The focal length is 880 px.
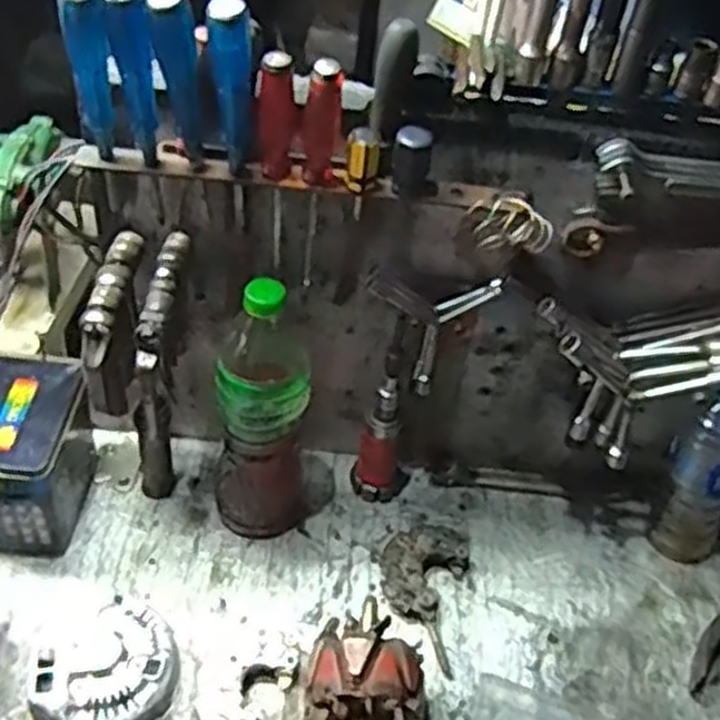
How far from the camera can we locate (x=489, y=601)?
0.809 m

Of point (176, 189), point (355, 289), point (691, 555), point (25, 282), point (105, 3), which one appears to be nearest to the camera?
point (105, 3)

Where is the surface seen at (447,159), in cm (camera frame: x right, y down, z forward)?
(6.6, -15.1, 65.9)

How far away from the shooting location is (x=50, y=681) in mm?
681

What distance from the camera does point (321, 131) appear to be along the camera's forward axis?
2.005 ft

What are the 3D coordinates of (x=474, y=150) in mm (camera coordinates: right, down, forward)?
(86, -157, 656)

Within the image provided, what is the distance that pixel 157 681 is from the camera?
27.37 inches

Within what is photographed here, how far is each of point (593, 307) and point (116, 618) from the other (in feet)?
1.551

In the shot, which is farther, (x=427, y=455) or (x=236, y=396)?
(x=427, y=455)

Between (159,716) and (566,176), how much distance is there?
52.4cm

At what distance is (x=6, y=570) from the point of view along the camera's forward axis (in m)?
0.782

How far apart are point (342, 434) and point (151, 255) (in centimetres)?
29.4

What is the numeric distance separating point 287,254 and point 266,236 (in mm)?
32

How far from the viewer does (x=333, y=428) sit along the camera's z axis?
903 mm

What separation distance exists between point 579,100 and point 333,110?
181mm

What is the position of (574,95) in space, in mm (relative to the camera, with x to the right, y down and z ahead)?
(154, -190, 628)

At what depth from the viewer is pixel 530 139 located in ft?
2.109

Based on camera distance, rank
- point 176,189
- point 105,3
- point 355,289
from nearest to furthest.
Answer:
point 105,3 < point 176,189 < point 355,289

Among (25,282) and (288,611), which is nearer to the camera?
(288,611)

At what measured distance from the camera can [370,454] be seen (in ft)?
2.806

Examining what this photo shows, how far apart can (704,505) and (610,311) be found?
0.216 meters

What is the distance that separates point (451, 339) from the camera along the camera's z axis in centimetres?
78.9

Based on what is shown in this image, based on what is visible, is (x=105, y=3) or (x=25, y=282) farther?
(x=25, y=282)
